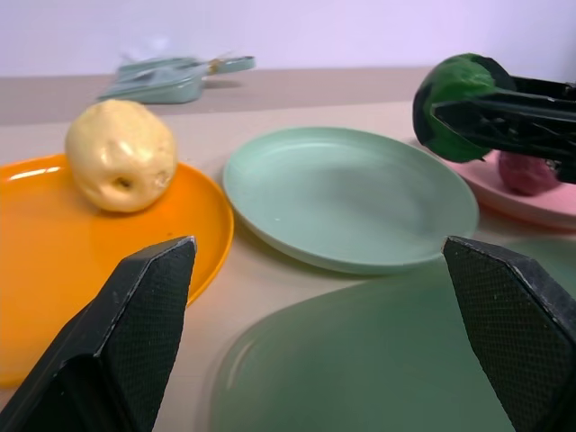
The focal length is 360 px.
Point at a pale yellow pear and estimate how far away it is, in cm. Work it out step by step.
Pixel: (121, 148)
Edge pixels: (80, 115), (160, 195)
Span in the image = √((160 − 80)² + (195 − 115)²) = 113 px
Physical span ≈ 7.0 cm
Depth = focal length × physical span ÷ span in the image = 360 × 7.0 ÷ 113 = 22.3 cm
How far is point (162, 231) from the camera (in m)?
0.239
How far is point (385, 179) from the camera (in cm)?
31.9
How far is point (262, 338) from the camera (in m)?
0.177
